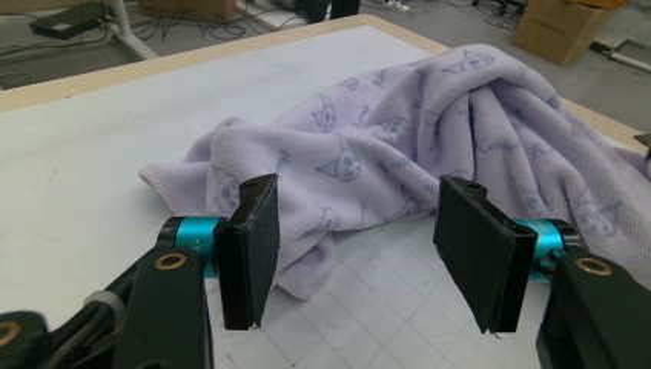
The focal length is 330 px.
Prompt: Order pixel [335, 186] and pixel [347, 346] by distance to the camera: which is closest? Use a full sentence.
Response: Of the two, pixel [335, 186] and pixel [347, 346], the one nearest the camera is pixel [347, 346].

Prompt: By what amount is pixel [307, 340] deeper than pixel [36, 332]? Use a full sentence.
Response: From the viewpoint, pixel [307, 340] is farther than pixel [36, 332] by approximately 11.3 centimetres.

Prompt: depth from camera for pixel [251, 300]
Use a full sentence.
Response: Measured from the camera, pixel [251, 300] is 7.2 centimetres away.

